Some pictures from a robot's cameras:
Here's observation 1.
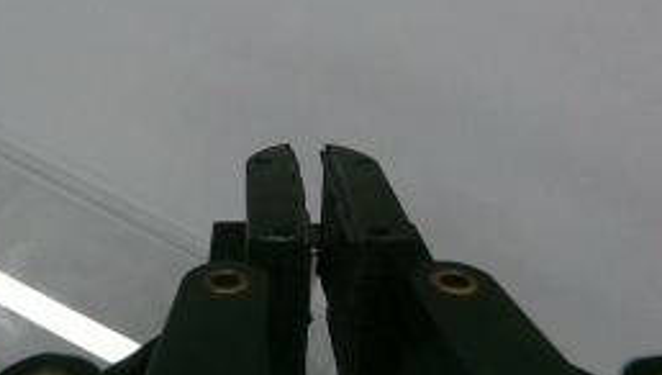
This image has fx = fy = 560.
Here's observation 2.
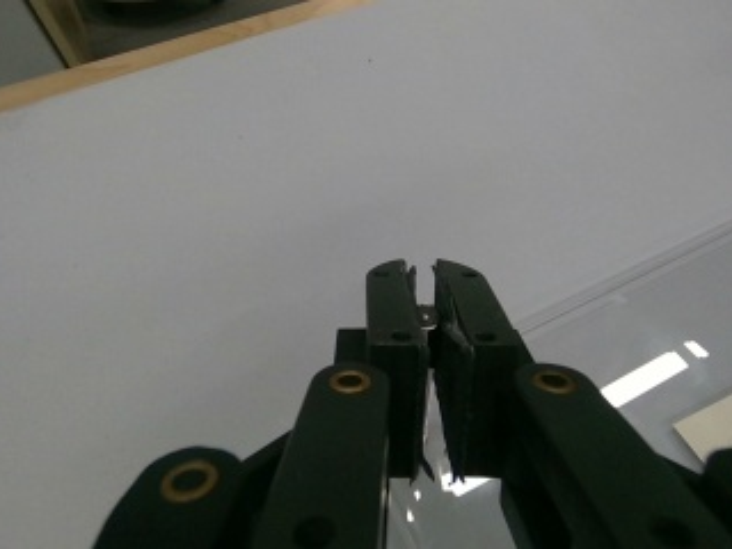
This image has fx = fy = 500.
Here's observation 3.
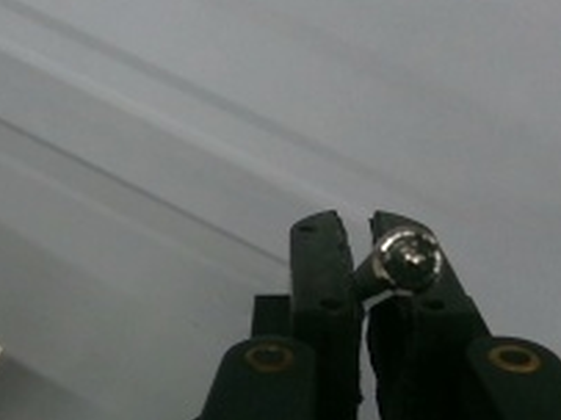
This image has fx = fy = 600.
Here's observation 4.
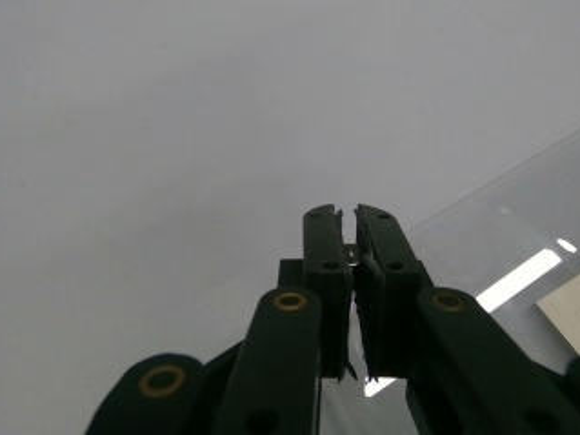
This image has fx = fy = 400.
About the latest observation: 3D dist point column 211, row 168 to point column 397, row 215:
8 cm
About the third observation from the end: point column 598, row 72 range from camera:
25 cm
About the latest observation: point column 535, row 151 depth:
18 cm
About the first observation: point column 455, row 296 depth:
7 cm
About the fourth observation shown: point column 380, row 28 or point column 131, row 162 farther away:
point column 380, row 28
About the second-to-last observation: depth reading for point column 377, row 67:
17 cm
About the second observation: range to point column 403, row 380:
8 cm
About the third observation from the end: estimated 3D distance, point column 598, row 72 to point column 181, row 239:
21 cm
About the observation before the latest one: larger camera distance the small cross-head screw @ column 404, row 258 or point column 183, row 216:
point column 183, row 216
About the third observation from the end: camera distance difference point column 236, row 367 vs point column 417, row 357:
8 cm
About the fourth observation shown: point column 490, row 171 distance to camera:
17 cm
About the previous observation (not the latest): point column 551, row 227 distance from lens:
16 cm
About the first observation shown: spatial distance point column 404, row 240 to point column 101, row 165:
12 cm
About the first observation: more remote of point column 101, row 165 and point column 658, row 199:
point column 658, row 199
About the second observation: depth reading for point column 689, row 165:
21 cm
